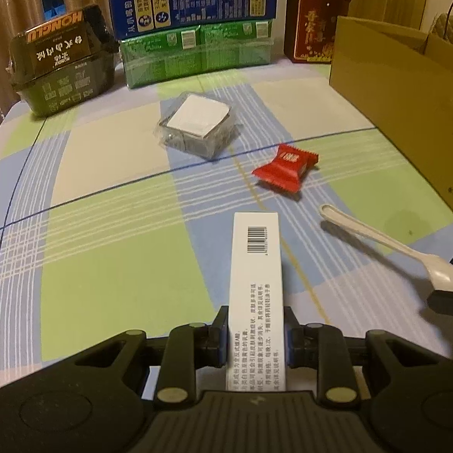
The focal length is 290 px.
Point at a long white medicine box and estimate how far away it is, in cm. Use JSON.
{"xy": [256, 267], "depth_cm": 14.2}
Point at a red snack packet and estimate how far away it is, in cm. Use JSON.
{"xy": [285, 167], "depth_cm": 26.2}
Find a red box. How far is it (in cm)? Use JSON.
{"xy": [309, 31], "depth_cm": 42.0}
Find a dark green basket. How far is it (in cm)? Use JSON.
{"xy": [62, 70], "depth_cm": 31.7}
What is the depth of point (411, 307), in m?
0.20
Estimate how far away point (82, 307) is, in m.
0.19
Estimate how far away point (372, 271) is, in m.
0.22
